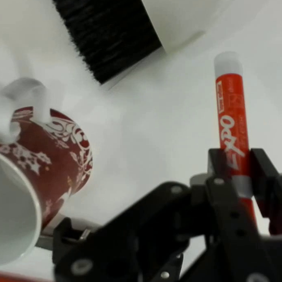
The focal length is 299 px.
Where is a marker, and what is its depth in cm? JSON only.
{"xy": [233, 115], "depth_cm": 17.3}
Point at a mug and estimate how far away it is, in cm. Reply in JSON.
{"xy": [55, 159], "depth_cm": 21.6}
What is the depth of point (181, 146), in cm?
26.4
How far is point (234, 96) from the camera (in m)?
0.177
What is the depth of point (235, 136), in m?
0.168
